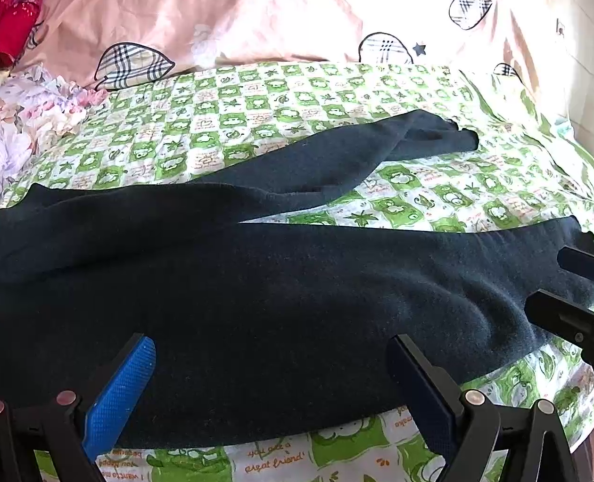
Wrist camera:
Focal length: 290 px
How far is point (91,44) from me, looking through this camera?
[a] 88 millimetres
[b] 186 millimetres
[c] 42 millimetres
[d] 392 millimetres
[d]
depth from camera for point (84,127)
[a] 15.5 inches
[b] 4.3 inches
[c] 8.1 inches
[a]
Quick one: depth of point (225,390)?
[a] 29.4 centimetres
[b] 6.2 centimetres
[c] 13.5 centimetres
[c]
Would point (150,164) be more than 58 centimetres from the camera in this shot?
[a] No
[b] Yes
[a]
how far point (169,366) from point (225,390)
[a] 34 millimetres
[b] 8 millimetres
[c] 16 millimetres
[a]
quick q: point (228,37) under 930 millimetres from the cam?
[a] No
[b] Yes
[b]
